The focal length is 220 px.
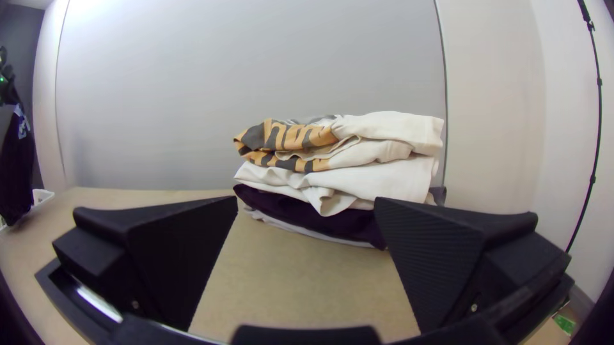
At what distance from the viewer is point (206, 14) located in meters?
0.57

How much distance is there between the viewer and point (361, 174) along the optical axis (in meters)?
0.27

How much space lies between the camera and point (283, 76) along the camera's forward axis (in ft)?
2.06

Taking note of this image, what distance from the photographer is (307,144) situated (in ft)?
1.01

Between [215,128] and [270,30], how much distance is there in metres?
0.35

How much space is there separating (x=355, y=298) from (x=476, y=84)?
0.69m

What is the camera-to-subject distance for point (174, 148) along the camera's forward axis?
64.9 cm

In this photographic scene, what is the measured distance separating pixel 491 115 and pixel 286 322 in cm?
70.5

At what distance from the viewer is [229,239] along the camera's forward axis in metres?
0.33

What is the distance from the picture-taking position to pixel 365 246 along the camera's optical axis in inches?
11.55

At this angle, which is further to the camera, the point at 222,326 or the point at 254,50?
the point at 254,50

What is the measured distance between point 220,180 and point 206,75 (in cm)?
34.3

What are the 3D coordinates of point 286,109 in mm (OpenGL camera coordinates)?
(-62, 111, -649)

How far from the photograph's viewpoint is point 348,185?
27.0 cm

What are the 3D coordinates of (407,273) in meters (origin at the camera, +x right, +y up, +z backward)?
(0.040, -0.051, -0.070)

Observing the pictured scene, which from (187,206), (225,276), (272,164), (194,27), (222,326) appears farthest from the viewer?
(194,27)

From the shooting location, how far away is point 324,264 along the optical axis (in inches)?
10.50

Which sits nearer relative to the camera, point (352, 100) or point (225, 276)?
point (225, 276)

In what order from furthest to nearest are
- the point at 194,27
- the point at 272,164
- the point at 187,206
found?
the point at 194,27, the point at 272,164, the point at 187,206

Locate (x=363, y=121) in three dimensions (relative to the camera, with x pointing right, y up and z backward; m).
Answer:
(0.072, 0.032, -0.276)

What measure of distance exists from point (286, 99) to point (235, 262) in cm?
48.3

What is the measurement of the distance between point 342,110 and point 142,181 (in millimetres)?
777

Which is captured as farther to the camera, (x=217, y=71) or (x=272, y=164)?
(x=217, y=71)
